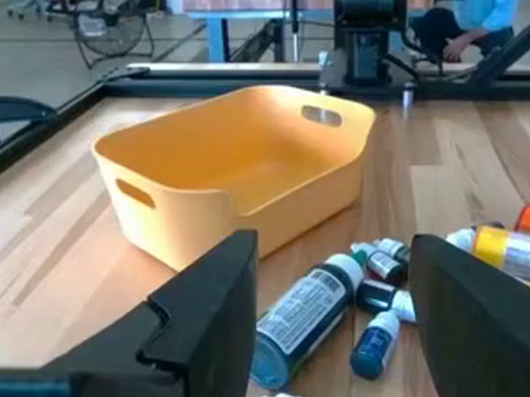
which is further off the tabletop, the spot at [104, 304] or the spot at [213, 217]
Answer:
The spot at [213, 217].
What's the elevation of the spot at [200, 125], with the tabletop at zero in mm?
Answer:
Approximately 56 mm.
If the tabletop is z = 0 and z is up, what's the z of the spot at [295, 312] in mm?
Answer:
Approximately 35 mm.
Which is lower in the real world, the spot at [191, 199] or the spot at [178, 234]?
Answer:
The spot at [178, 234].
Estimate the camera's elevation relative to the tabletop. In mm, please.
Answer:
Approximately 242 mm.
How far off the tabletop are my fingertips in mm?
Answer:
Approximately 178 mm.
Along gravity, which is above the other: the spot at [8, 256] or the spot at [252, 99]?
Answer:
The spot at [252, 99].
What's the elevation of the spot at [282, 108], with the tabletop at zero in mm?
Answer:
Approximately 57 mm.
